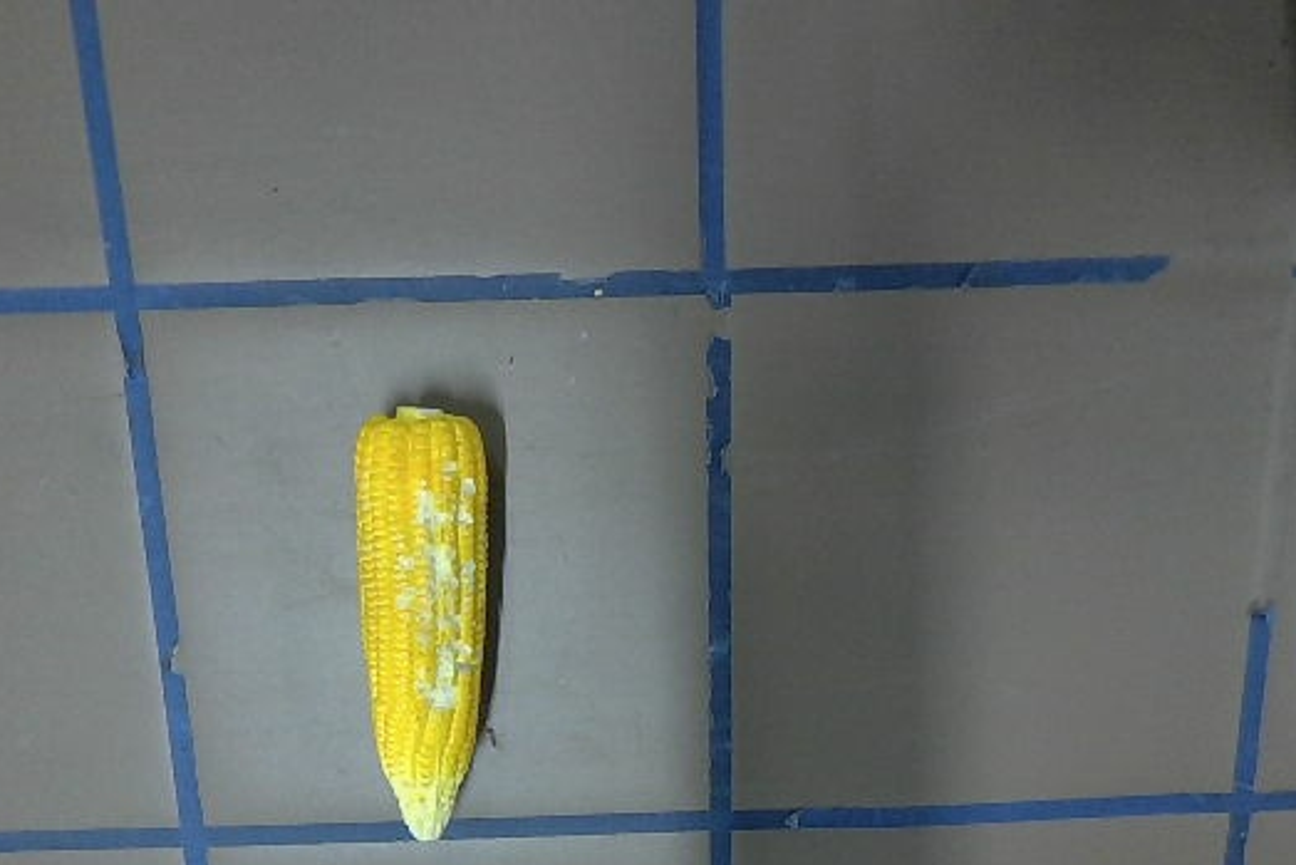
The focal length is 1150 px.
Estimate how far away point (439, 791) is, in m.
0.475
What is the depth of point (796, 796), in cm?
52.0
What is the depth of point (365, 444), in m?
0.441
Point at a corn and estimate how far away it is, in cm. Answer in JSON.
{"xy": [422, 457], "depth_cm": 43.4}
